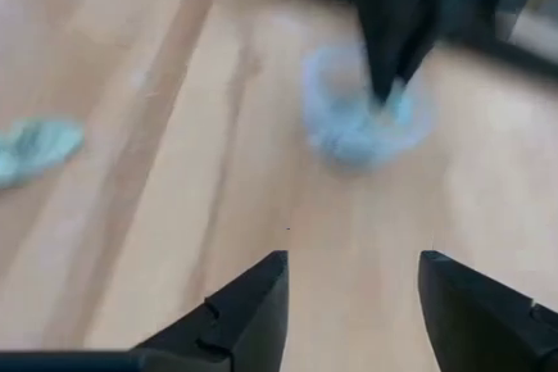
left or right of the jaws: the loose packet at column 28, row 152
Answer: left
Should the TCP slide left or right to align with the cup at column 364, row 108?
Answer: right
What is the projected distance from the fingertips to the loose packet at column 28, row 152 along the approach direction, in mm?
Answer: 131 mm
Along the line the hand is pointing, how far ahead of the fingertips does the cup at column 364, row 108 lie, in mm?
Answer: 227 mm
